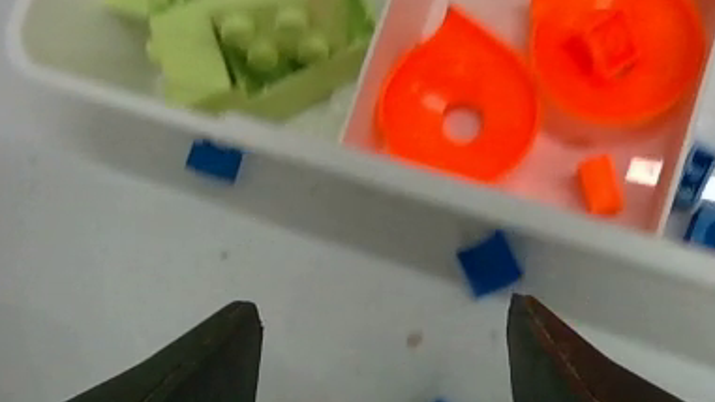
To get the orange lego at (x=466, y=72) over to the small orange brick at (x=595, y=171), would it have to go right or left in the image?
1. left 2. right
2
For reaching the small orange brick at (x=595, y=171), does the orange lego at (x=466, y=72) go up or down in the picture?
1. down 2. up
1
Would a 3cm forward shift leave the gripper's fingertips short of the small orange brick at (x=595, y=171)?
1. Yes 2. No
1
